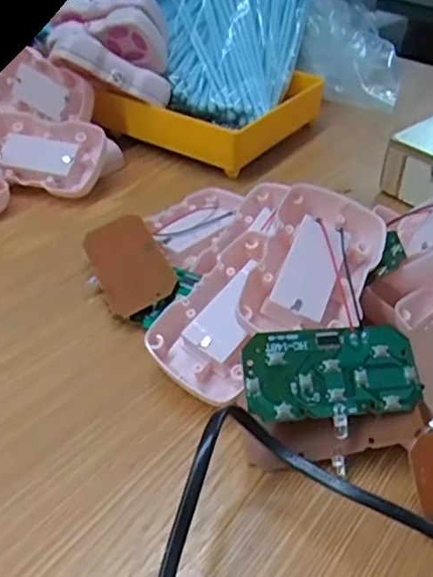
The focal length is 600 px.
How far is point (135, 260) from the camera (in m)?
0.327
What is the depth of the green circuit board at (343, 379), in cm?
25.0
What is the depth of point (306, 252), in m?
0.277
